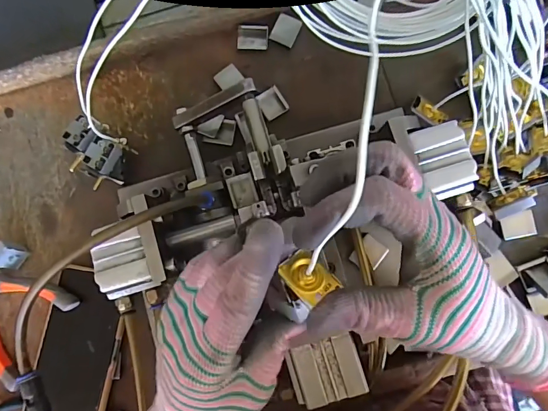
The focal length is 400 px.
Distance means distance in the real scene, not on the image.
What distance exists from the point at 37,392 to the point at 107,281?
0.09 metres

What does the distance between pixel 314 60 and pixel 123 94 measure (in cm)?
20.4

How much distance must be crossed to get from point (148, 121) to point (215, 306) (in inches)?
11.04

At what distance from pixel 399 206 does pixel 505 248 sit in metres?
0.27

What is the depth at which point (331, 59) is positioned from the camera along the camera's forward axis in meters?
0.41

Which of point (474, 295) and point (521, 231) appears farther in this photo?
point (521, 231)

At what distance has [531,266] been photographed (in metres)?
0.39

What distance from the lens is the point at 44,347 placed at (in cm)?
38.0

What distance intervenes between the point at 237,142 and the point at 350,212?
0.23 meters

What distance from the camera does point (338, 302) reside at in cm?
19.9

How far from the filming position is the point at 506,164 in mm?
357

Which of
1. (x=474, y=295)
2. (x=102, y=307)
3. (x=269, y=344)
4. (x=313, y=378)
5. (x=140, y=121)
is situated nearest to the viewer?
(x=474, y=295)

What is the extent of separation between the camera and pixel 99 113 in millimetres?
422

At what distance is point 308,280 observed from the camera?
219mm

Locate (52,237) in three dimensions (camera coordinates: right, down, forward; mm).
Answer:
(-229, 32, 403)

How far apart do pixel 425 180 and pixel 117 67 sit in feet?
1.09

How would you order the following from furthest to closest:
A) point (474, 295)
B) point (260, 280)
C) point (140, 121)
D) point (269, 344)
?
point (140, 121) > point (269, 344) > point (474, 295) > point (260, 280)

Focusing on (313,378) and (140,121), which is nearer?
(313,378)

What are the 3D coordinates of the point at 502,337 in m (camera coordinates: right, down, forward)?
(0.124, 0.071, 0.219)

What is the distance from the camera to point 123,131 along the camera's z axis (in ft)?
1.37

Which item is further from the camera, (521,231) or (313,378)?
(521,231)

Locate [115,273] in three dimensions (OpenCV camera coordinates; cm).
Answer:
(-12.7, 5.4, 31.3)

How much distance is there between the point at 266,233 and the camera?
0.18m
